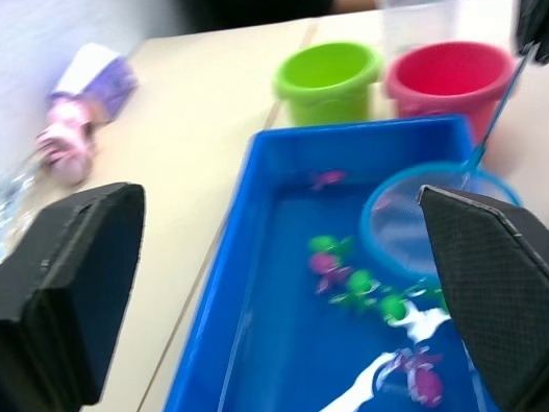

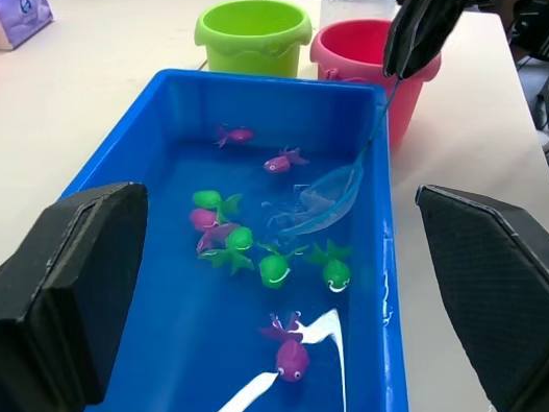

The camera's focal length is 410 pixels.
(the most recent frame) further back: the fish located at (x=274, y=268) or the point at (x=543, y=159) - The point at (x=543, y=159)
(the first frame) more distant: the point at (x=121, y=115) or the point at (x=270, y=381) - The point at (x=121, y=115)
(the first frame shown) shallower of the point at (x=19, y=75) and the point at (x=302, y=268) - The point at (x=302, y=268)
